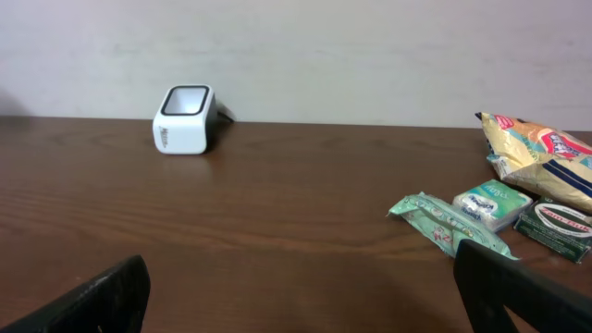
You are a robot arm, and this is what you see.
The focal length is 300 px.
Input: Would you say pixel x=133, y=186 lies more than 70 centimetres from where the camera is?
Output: No
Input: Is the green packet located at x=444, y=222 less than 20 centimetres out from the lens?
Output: No
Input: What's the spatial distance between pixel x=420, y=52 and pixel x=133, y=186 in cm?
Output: Roughly 51.0 centimetres in a straight line.
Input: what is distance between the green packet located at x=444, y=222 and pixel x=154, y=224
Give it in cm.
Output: Looks like 32.5 centimetres.
